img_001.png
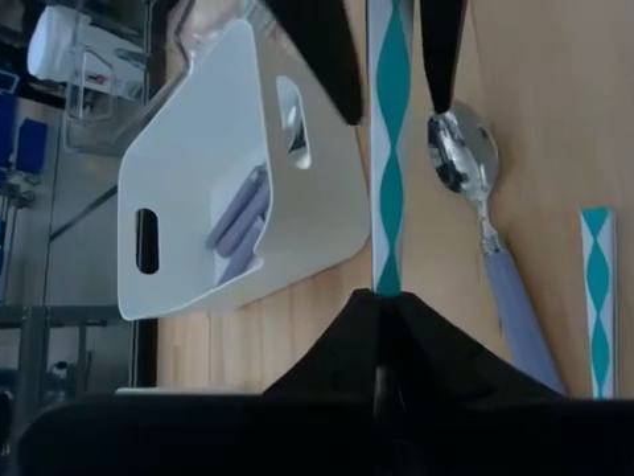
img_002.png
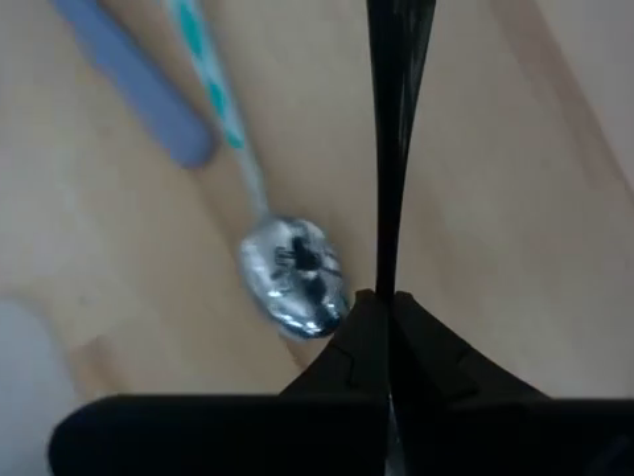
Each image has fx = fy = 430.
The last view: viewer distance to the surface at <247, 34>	16 cm
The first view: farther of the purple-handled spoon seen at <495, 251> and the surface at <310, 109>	The surface at <310, 109>
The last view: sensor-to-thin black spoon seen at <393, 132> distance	8 cm
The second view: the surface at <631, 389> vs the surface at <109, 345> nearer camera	The surface at <631, 389>
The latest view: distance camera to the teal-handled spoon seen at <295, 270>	15 cm
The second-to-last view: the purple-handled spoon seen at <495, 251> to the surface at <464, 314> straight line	4 cm
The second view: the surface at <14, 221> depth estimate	18 cm
